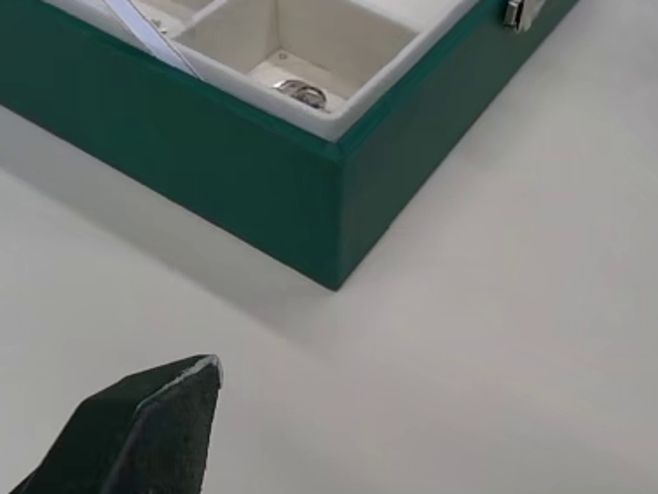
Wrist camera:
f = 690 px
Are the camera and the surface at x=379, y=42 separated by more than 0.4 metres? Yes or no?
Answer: No
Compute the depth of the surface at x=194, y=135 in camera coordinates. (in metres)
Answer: From the lens, the surface at x=194, y=135 is about 0.201 metres away.
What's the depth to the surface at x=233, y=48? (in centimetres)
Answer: The estimated depth of the surface at x=233, y=48 from the camera is 25.7 centimetres.
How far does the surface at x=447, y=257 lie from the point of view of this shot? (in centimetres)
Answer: The surface at x=447, y=257 sits 22.6 centimetres from the camera.
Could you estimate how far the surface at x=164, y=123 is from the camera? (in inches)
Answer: From the viewpoint of this photo, the surface at x=164, y=123 is 8.1 inches away.
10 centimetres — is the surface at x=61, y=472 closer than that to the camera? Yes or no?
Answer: Yes
